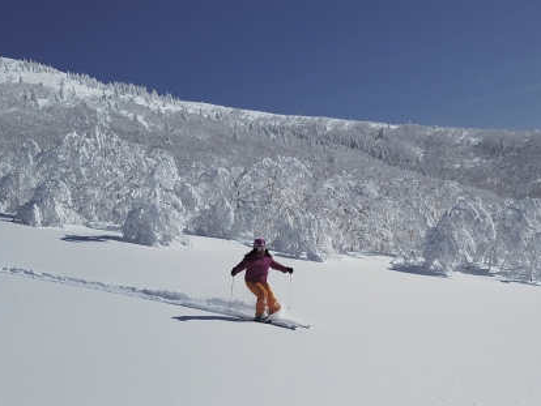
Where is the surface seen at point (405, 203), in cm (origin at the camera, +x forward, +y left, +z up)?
(5992, -1875, 1)

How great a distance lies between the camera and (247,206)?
3923 cm

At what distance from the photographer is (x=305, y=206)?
140 feet

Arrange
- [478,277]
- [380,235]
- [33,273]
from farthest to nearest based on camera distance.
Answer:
[380,235]
[478,277]
[33,273]

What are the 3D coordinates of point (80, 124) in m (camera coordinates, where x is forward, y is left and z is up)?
(61.98, 25.93, 10.68)

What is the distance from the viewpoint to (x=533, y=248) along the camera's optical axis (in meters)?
39.4

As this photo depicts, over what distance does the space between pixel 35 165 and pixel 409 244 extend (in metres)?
37.8

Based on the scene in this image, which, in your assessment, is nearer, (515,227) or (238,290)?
(238,290)

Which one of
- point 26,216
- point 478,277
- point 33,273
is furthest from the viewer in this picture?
point 478,277

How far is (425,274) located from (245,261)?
2461 cm

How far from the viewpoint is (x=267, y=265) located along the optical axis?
1068 cm

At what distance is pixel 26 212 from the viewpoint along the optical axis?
27.4m

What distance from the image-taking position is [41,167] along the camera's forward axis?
3784 centimetres

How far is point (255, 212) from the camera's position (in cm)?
3896

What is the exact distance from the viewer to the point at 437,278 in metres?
28.0

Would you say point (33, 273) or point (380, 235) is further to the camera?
point (380, 235)

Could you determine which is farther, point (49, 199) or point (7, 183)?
point (7, 183)

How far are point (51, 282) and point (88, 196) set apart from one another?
28.1 meters

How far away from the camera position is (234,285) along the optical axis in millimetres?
15232

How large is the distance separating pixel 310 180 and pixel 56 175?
28.6 meters

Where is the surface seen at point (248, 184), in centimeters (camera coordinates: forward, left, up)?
(4209, 201, 173)

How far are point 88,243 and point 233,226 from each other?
15.7m

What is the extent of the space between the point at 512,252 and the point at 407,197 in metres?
24.3
